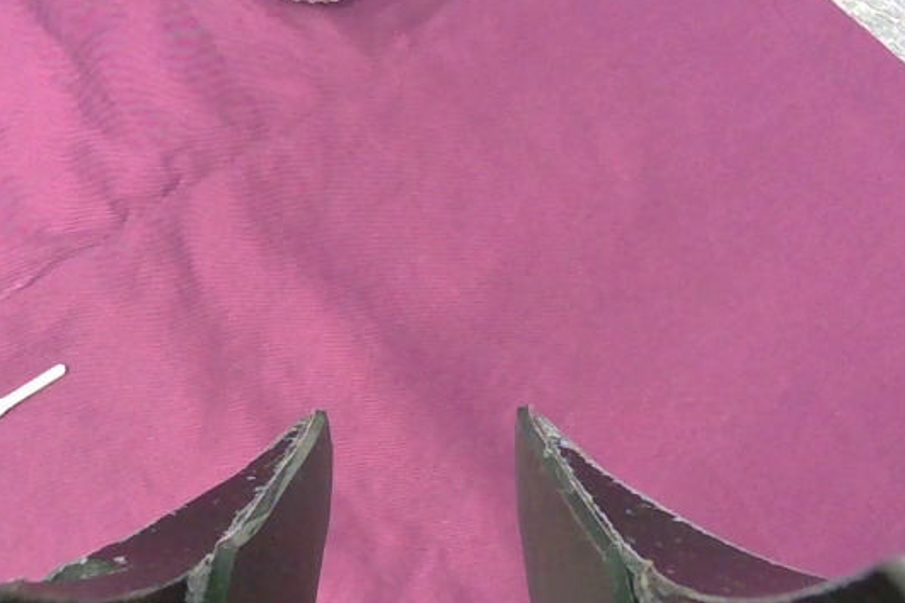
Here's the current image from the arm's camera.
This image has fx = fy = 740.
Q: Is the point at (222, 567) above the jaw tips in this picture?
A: No.
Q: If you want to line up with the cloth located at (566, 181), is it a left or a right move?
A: Right.
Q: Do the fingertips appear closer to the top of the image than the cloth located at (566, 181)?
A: No.
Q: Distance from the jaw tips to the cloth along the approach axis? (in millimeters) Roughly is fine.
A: 163 millimetres.
